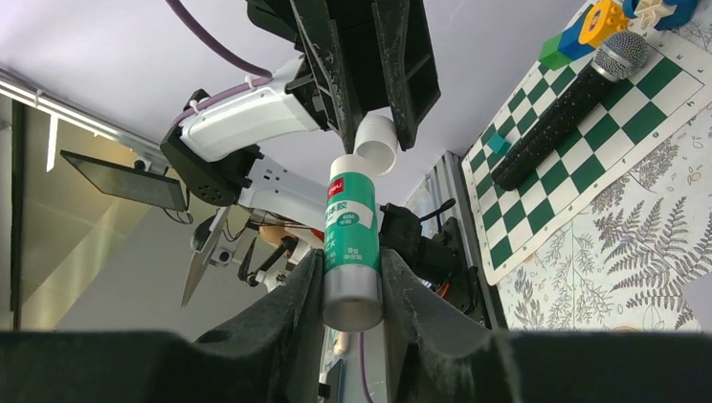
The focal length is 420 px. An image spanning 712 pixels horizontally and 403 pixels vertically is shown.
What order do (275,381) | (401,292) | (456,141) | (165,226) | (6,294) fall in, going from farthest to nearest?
(6,294) → (165,226) → (456,141) → (401,292) → (275,381)

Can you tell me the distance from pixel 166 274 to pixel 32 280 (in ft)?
7.441

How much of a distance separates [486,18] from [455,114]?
0.183 meters

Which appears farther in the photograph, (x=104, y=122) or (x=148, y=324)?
(x=148, y=324)

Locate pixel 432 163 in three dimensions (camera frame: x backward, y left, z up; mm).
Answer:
(-897, -164, 83)

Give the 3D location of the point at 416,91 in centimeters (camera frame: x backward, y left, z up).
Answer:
(-23.4, -3.4, 6.2)

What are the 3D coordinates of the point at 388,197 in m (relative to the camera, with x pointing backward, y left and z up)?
(-0.960, -0.074, 0.009)

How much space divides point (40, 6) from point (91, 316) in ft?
6.156

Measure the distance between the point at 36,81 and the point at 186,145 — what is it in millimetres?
615

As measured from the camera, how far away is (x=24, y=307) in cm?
396.1

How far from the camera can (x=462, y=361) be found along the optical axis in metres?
0.044

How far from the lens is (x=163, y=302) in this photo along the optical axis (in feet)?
7.646

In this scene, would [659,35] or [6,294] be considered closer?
[659,35]

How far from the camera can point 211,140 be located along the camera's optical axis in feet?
1.530

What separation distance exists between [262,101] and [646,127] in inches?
15.16

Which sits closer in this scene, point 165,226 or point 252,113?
point 252,113

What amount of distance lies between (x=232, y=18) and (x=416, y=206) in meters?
0.512

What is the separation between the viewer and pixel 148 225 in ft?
8.335

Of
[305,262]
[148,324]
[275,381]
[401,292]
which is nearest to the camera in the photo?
[275,381]

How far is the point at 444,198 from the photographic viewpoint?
0.784 metres

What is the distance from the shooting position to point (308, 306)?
9.9cm

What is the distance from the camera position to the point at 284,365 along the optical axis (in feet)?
0.230

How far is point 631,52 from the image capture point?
17.23 inches
